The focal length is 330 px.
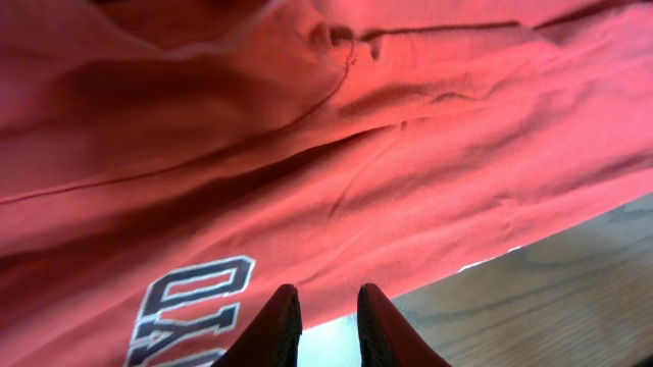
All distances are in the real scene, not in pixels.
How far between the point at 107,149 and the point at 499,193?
200 millimetres

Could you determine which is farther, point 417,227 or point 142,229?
point 417,227

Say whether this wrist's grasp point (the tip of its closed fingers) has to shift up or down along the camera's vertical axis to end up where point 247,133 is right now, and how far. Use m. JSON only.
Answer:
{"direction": "up", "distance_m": 0.055}

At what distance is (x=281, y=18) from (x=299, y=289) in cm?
12.4

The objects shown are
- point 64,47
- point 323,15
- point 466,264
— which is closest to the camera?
point 64,47

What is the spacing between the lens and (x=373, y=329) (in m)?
0.073

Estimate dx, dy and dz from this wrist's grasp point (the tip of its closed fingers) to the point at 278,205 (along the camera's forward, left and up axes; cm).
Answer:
(5.6, 2.2, 2.4)

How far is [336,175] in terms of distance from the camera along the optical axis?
158 millimetres

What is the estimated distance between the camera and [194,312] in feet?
0.487

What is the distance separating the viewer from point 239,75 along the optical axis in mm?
135

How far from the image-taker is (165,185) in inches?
5.29

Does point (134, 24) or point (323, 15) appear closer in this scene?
point (134, 24)

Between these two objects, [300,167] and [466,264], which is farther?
[466,264]

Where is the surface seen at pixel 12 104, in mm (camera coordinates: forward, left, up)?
(111, 107, 27)

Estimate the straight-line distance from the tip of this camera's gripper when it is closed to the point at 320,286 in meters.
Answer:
0.077

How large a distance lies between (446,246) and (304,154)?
0.102m

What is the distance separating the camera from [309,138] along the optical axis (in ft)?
0.484

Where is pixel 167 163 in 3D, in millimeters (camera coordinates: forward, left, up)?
(133, 65, 8)

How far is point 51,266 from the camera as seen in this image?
0.411ft

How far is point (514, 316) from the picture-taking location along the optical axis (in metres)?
0.227

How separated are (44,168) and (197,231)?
0.188 ft

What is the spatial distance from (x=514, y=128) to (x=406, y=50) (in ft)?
0.276

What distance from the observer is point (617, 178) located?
226mm

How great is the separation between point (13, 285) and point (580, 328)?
345 mm

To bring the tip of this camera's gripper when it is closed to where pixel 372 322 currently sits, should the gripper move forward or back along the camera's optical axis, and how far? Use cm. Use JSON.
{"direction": "back", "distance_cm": 2.1}

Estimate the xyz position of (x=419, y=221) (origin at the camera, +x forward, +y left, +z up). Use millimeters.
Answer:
(184, -50, -21)

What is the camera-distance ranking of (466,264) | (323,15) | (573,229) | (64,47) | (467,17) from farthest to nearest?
(573,229)
(466,264)
(467,17)
(323,15)
(64,47)
